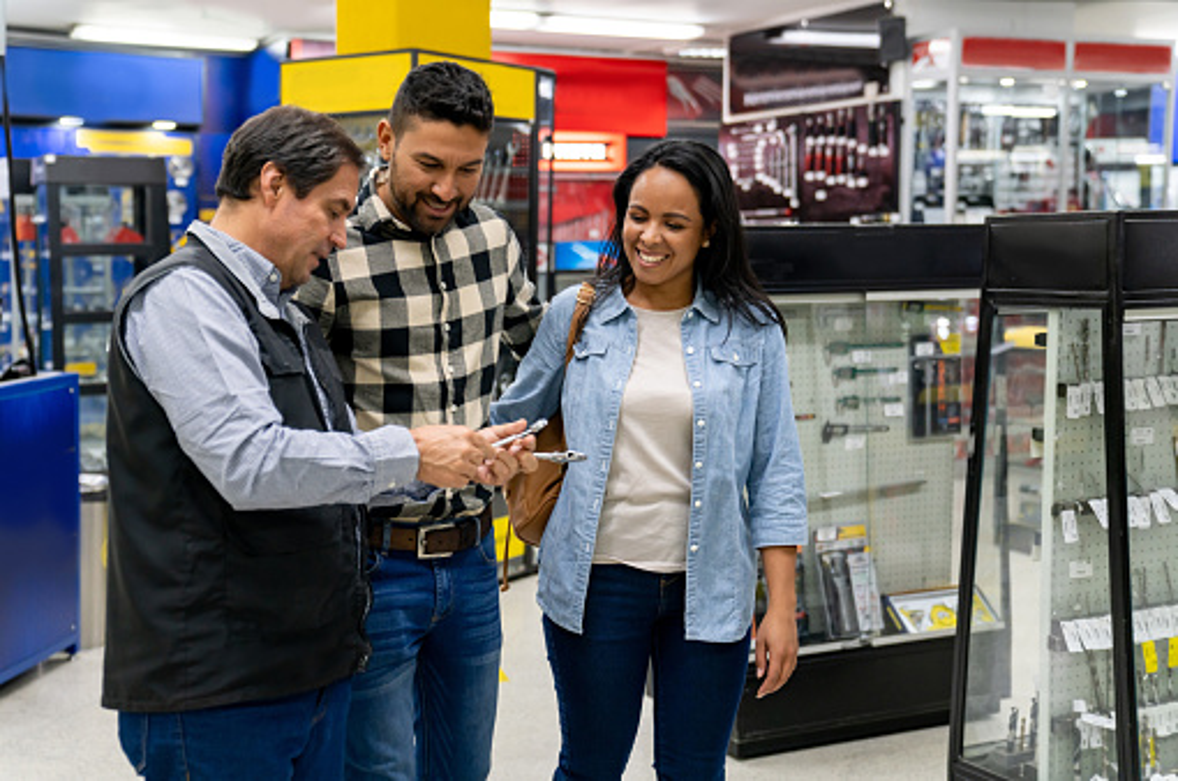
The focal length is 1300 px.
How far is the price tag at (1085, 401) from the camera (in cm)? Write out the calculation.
Endpoints: (1085, 382), (1084, 416)
Real size ~ 8.4 cm
Size in the image = sqrt((1085 - 1084)**2 + (416 - 382)**2) = 34 px
Depth = focal length * real size / size in the image = 1300 * 8.4 / 34 = 321.2 cm
